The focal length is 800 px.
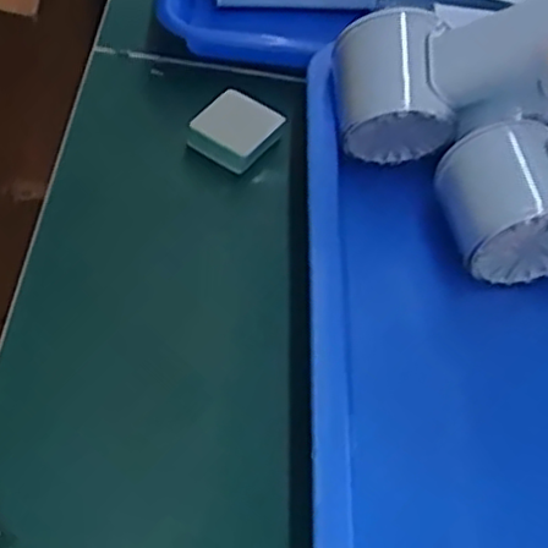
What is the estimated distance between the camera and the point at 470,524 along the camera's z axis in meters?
0.456

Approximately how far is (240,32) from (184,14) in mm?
34

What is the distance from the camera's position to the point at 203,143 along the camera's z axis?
433mm

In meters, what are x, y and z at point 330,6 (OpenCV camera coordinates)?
(0.033, -0.167, 0.528)

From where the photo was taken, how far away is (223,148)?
16.85 inches

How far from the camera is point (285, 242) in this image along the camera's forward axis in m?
0.387

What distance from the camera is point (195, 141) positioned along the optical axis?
1.427ft

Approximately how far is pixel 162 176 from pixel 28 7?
0.567 feet

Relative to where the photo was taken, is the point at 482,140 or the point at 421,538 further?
the point at 421,538

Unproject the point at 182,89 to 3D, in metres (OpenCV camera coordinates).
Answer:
(-0.053, -0.105, 0.465)

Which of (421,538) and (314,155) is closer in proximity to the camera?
(314,155)

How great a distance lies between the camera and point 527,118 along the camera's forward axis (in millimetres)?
401

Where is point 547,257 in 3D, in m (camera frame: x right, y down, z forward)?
(0.123, -0.007, 0.394)

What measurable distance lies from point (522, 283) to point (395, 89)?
0.111m

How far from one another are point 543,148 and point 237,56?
18.0cm

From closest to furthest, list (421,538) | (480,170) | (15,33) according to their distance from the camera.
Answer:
(480,170), (421,538), (15,33)

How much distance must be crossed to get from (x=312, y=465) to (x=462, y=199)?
17.2 centimetres

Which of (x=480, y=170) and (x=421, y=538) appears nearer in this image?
(x=480, y=170)

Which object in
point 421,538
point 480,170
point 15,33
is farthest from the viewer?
point 15,33

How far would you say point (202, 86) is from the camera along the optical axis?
465 millimetres

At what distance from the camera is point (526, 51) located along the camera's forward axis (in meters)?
0.407

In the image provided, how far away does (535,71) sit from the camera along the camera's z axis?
15.62 inches

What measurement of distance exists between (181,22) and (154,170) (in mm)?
90
